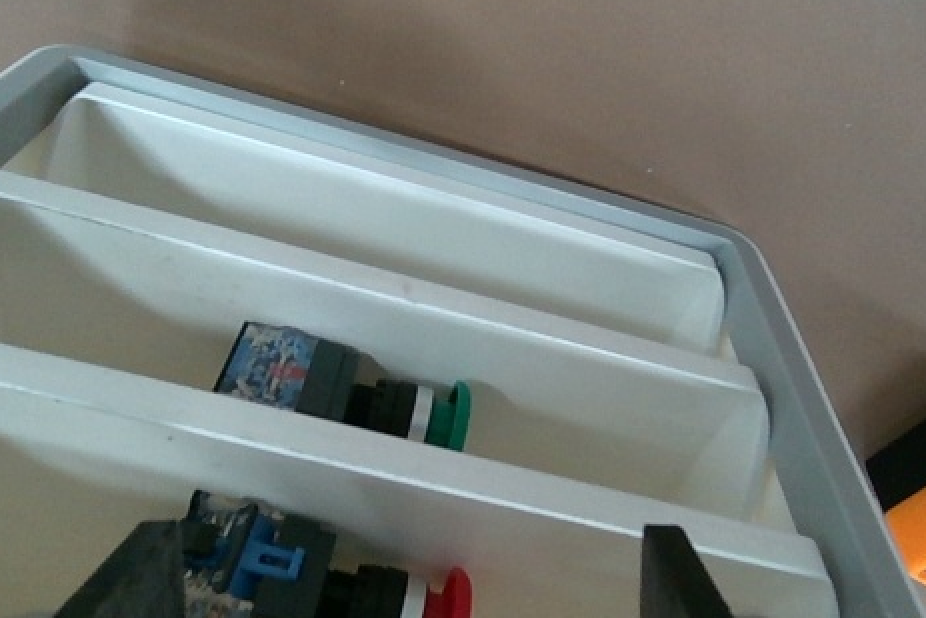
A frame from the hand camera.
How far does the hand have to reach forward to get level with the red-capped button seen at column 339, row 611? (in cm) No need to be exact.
about 3 centimetres
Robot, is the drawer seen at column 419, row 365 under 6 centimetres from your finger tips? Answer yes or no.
no
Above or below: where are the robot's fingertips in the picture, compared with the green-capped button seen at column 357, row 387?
below
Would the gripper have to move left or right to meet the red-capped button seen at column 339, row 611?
left
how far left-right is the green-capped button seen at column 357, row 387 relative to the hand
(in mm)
23 millimetres to the left
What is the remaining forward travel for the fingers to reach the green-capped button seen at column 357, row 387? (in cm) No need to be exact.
about 9 centimetres
